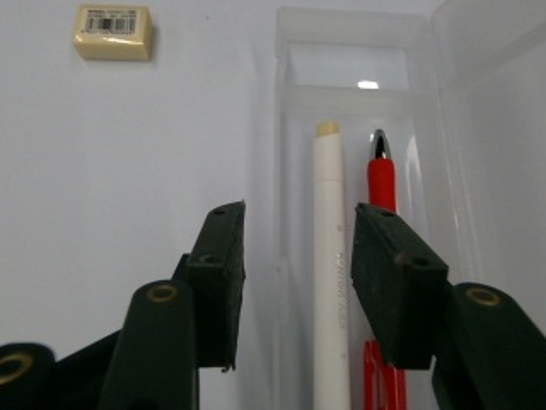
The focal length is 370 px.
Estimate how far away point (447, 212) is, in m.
0.165
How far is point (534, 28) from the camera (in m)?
0.200
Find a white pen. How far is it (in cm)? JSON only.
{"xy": [331, 385], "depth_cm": 13.6}
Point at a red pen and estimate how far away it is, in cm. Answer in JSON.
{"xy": [384, 380], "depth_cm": 13.4}
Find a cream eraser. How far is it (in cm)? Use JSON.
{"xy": [113, 28], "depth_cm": 17.0}
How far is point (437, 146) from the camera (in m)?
0.175
